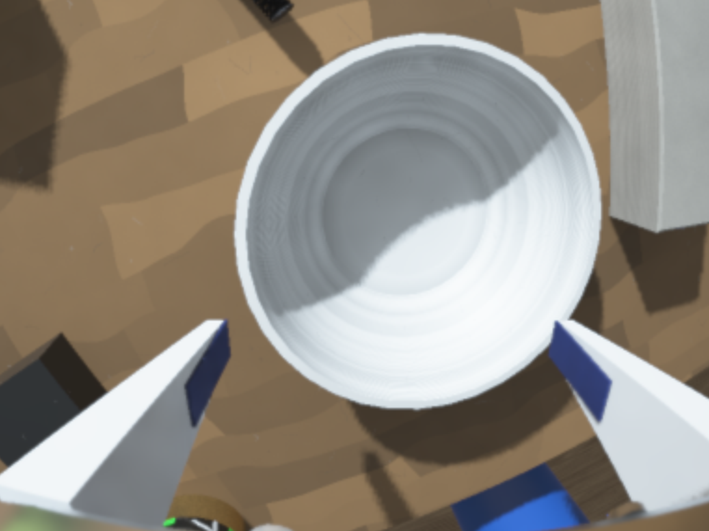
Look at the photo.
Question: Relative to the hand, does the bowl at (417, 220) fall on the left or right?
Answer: right

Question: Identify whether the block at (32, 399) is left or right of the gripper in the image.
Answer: left

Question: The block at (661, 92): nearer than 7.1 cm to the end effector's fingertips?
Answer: nope

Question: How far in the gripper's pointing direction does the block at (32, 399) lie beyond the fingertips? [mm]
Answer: 18 mm

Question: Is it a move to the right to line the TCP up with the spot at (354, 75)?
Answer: nope

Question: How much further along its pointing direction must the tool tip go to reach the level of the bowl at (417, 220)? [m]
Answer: 0.061 m

